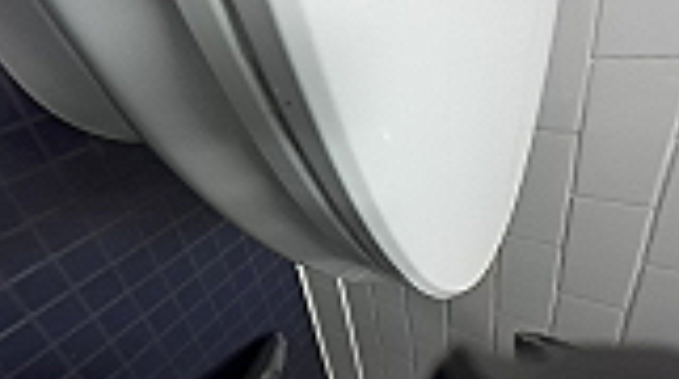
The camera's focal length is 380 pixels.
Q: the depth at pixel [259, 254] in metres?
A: 0.761 m.
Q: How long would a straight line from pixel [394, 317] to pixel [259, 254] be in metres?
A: 0.301 m.
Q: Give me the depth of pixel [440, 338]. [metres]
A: 0.704 m.
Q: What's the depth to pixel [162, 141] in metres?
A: 0.150 m.
